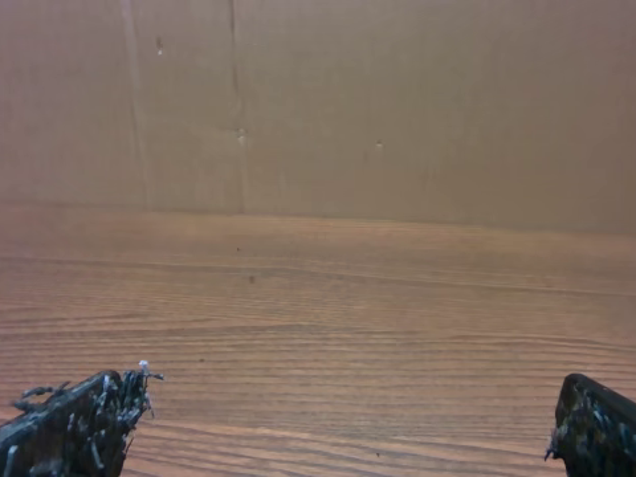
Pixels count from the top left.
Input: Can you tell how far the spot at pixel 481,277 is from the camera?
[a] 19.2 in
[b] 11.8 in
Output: [a] 19.2 in
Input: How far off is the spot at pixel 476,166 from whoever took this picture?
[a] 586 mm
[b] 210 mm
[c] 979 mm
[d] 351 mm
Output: [a] 586 mm
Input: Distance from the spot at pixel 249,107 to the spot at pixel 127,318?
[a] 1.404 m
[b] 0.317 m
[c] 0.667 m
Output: [b] 0.317 m
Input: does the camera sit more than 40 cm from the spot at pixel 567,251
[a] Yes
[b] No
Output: [a] Yes
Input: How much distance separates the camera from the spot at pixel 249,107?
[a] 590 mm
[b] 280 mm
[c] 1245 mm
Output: [a] 590 mm
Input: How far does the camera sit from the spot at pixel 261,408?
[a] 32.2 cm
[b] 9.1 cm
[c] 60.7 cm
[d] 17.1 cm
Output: [a] 32.2 cm
